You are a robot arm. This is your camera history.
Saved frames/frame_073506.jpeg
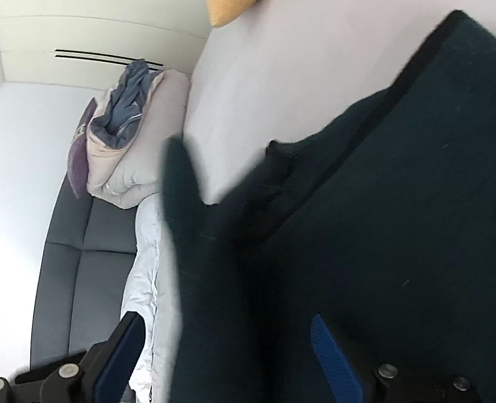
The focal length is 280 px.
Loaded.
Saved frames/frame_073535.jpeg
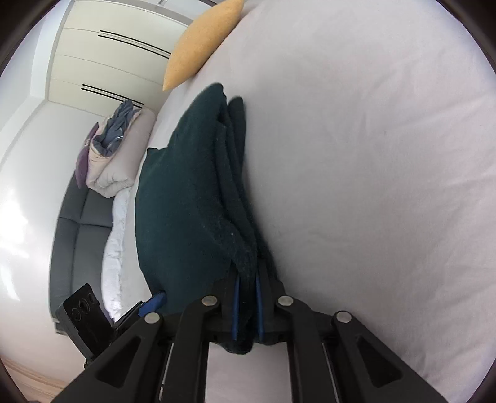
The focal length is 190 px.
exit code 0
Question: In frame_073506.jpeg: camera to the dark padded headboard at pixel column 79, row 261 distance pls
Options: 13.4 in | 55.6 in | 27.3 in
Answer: 55.6 in

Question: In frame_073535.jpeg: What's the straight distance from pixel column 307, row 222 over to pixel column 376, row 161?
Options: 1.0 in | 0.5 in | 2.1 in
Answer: 2.1 in

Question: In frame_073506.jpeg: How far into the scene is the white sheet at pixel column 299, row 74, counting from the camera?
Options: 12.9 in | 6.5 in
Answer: 12.9 in

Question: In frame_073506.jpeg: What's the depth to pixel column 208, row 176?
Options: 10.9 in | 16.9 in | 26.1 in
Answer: 26.1 in

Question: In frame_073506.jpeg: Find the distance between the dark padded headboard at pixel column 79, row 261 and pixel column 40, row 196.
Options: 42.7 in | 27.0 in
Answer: 27.0 in

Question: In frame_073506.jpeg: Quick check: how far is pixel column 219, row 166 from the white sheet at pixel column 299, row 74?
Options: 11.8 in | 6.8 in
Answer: 11.8 in

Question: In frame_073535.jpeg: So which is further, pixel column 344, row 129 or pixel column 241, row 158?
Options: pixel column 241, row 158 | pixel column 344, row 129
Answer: pixel column 241, row 158

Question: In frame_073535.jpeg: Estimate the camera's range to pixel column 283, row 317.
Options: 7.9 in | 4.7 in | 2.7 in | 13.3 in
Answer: 2.7 in

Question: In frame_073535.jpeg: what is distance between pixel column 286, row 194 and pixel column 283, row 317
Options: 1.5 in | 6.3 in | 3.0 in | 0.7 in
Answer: 3.0 in

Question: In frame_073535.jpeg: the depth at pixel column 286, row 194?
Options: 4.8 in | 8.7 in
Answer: 4.8 in

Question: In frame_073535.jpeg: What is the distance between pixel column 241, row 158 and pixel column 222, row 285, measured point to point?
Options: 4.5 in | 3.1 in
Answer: 4.5 in

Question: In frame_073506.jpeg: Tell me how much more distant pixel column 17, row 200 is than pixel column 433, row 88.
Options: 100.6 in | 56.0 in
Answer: 56.0 in

